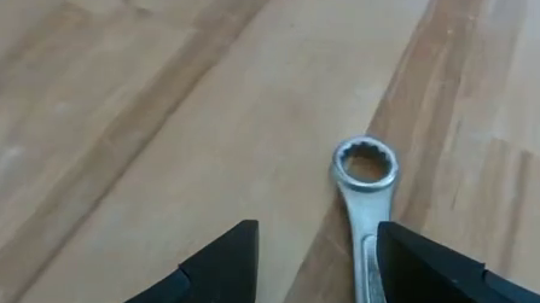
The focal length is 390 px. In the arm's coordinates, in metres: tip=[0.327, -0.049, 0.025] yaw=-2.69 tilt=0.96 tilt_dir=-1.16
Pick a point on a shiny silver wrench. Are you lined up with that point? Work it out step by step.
Shiny silver wrench: at (367, 196)
Spot straight below the gripper: (309, 264)
Offset right in the picture ~ 0.019 m
Offset up in the picture ~ 0.022 m
Picture right, in the arm's axes = (cos(yaw), sin(yaw)) = (cos(-2.69), sin(-2.69)) = (-0.900, -0.436)
Picture up, in the arm's axes = (-sin(yaw), cos(yaw)) = (0.436, -0.900)
Move = offset right * picture right + offset up * picture up = 0.019 * (-0.900, -0.436) + 0.022 * (0.436, -0.900) = (-0.008, -0.028) m
Target = tip + move = (0.327, -0.049) + (-0.008, -0.028) = (0.319, -0.077) m
Length of the move = sqrt((-0.008)**2 + (-0.028)**2) = 0.029 m
Lined up (within 0.02 m)? 0.029 >= 0.02, so no
